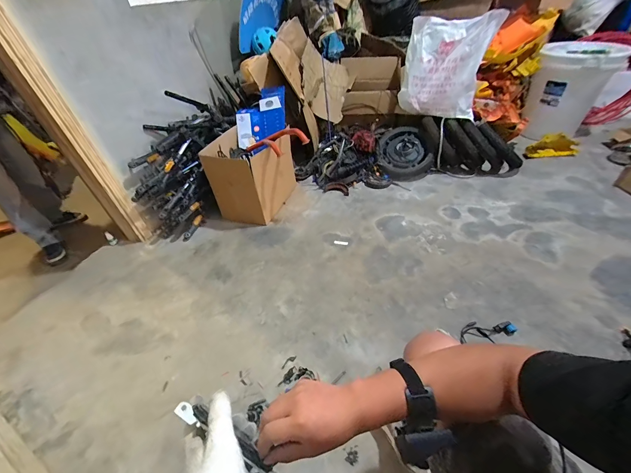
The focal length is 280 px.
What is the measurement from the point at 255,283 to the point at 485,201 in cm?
130.0

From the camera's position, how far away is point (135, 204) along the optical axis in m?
1.38

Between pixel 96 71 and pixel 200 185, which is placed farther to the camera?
pixel 200 185

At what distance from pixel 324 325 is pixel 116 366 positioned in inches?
29.73

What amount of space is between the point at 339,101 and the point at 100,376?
6.401ft

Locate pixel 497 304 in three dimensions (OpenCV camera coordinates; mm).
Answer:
(685, 256, 1044)

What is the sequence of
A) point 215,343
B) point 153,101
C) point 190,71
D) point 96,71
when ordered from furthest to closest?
point 190,71
point 153,101
point 96,71
point 215,343

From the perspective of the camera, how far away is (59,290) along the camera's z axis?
4.108 feet

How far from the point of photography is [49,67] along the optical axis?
1.01 metres

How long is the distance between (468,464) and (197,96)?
74.99 inches

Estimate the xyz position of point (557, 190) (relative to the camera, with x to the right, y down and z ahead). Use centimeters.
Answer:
(137.5, -25.9, 157.5)

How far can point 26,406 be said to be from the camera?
0.90m

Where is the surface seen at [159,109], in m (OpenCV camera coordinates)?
(-0.802, -0.653, 1.420)

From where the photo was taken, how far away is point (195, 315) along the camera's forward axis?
3.625 ft

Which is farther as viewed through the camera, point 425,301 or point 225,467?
point 425,301

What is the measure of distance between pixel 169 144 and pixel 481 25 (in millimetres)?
1695

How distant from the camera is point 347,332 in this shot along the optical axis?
1.02 meters

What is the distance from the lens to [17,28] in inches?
35.94

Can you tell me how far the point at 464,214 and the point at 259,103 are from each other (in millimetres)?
1315

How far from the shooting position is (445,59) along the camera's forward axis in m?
1.55

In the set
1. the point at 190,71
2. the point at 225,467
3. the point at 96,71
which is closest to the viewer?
the point at 225,467

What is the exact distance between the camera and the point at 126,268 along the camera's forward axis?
1.32 meters

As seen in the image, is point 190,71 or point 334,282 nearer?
point 334,282
